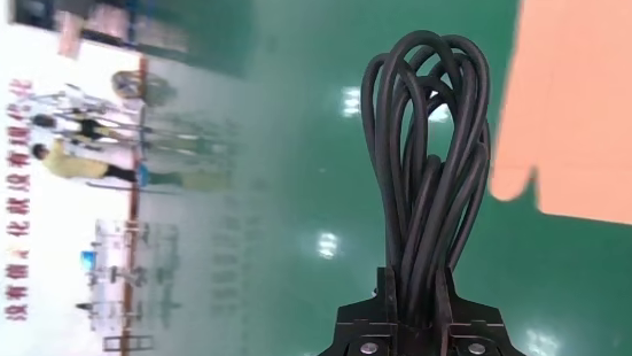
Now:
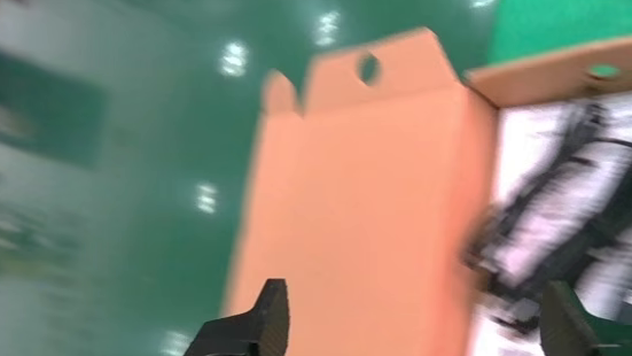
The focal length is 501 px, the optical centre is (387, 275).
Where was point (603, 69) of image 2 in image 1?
out of view
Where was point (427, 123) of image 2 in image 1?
out of view
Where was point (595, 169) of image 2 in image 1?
out of view
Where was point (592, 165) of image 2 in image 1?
out of view
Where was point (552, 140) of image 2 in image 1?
out of view
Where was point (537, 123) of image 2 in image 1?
out of view
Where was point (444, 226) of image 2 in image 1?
out of view
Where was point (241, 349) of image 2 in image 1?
on the gripper
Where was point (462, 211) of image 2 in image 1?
out of view
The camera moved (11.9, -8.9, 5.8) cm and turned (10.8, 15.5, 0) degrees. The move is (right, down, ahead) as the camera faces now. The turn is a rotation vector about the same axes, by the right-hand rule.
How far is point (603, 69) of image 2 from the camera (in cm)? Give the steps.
In image 1: out of view, so can't triangulate
Depth by eye ≈ 30.6 cm
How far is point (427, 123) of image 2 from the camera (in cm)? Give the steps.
In image 1: out of view, so can't triangulate
Depth by eye ≈ 36.8 cm
